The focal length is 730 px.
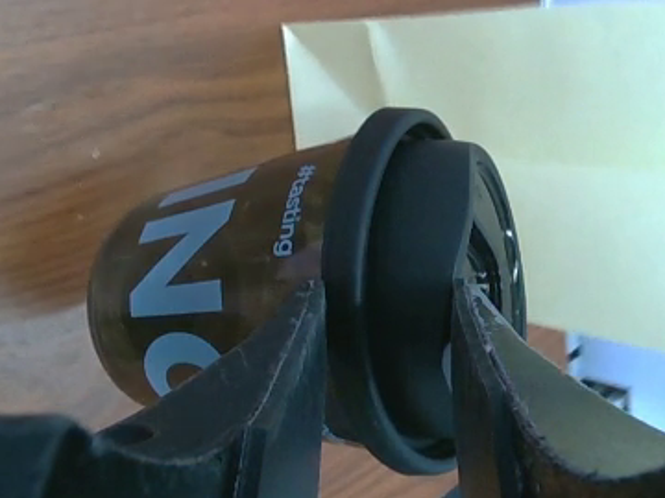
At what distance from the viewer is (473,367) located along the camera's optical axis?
4.00 inches

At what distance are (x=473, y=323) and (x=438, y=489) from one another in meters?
0.34

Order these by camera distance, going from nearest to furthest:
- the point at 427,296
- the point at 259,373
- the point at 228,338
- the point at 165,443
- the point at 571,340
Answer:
1. the point at 165,443
2. the point at 259,373
3. the point at 427,296
4. the point at 228,338
5. the point at 571,340

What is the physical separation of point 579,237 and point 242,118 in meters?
0.15

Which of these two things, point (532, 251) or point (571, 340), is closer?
point (532, 251)

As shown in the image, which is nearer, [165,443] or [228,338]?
[165,443]

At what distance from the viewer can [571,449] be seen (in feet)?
0.23

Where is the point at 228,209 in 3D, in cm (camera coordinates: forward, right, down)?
(17.8, -2.5, -1.0)

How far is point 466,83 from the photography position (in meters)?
0.25

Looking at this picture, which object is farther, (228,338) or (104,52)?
(104,52)

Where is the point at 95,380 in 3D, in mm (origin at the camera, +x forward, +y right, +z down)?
(283, -88, 49)

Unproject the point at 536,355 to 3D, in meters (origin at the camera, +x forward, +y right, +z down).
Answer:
(0.104, 0.029, 0.015)

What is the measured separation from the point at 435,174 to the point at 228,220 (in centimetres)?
5.2

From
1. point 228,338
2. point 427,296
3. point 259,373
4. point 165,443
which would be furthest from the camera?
point 228,338

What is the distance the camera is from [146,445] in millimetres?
75

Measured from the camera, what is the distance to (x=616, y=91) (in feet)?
0.68

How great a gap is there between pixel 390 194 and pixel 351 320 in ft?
0.10

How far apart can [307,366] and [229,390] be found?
0.054 feet

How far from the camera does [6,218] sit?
253 mm

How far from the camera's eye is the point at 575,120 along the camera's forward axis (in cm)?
22.4

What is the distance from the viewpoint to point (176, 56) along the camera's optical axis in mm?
282

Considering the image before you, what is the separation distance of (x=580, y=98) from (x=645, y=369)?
14.60 inches

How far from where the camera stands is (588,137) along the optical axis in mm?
223
